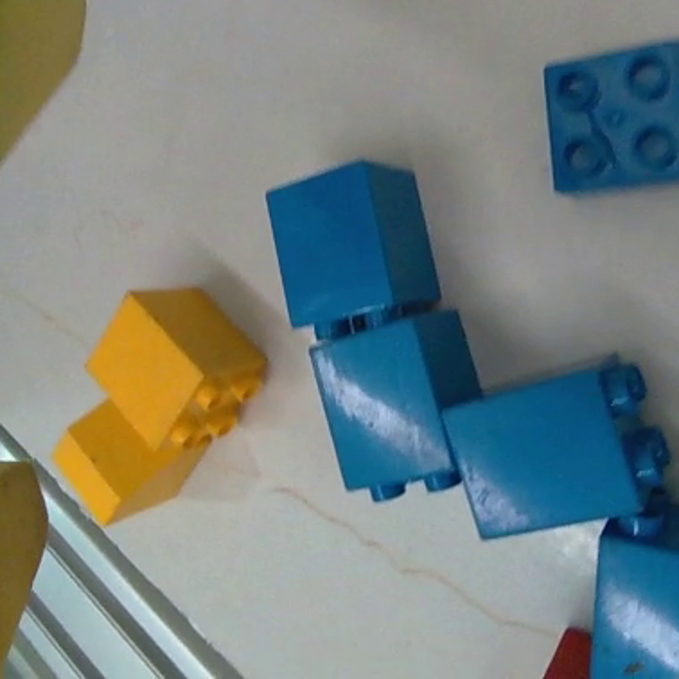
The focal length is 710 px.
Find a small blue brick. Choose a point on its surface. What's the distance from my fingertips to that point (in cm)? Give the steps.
Where the fingertips would meet: pixel (392, 500), depth ~ 9.4 cm
Small blue brick: pixel (615, 105), depth ~ 16.4 cm
Forward = object depth - fingertip depth = 16.4 - 9.4 = 7.0 cm
Right of the fingertips ~ 5.3 cm
Down from the fingertips ~ -6.7 cm
Distance = sqrt(forward**2 + right**2 + down**2) = sqrt(7.0**2 + 5.3**2 + (-6.7)**2) = 11.0 cm
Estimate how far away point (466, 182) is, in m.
0.201
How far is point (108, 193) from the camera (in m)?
0.264
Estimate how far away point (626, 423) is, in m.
0.163
